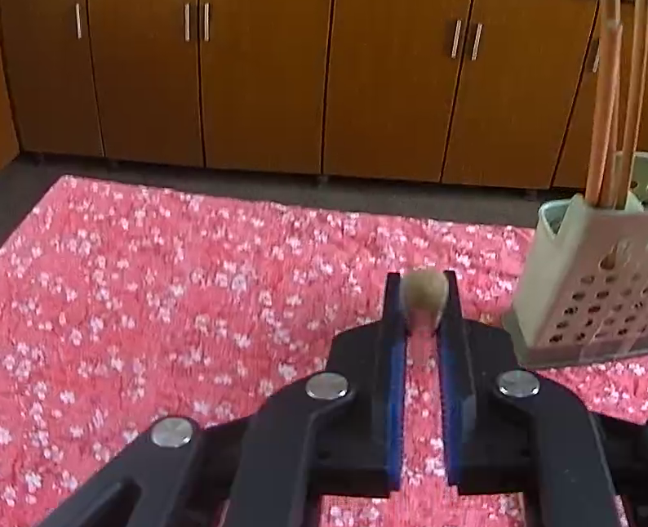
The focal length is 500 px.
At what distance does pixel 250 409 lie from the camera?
1.004ft

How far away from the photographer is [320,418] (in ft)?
0.25

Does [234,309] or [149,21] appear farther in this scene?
[149,21]

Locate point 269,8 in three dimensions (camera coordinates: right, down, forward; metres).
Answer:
(-0.170, -0.679, 1.239)

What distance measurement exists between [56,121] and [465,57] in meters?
1.38

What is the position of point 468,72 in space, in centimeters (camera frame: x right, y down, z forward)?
(40.6, -54.3, 131.7)

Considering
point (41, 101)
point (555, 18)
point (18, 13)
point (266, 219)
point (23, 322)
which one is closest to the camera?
point (23, 322)

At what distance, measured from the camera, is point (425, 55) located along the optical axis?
129.6 cm

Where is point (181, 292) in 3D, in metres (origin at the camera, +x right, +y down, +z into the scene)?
(-0.111, 0.025, 0.380)

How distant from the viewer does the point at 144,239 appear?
41.9cm

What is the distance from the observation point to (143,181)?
159.3 centimetres

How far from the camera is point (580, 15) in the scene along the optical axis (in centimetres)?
115.8

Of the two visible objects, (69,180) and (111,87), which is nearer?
(69,180)

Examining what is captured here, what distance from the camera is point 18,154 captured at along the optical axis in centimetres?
162.0

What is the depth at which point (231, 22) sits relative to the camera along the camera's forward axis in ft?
4.17

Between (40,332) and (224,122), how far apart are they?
1.25 meters

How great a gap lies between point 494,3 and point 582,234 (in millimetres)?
1197

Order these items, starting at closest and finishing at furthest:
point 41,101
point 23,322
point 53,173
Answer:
point 23,322
point 41,101
point 53,173

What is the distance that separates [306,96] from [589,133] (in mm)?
914

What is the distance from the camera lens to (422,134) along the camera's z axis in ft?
4.82

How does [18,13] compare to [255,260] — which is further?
[18,13]

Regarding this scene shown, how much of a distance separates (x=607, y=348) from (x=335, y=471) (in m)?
0.33

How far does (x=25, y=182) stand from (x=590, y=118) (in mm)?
1927
